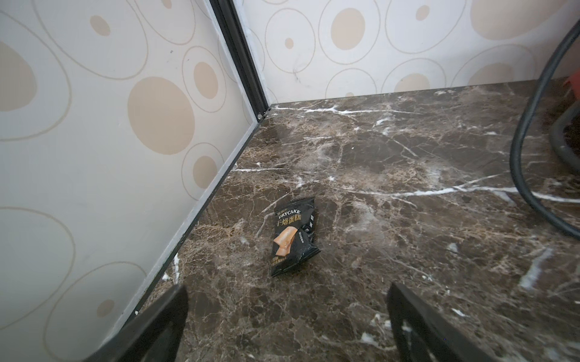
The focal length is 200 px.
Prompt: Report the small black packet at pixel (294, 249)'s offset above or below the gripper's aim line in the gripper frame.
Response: 55 millimetres down.

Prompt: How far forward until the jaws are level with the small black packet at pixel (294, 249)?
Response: Roughly 84 millimetres.

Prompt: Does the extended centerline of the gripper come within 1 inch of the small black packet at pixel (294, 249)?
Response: No.

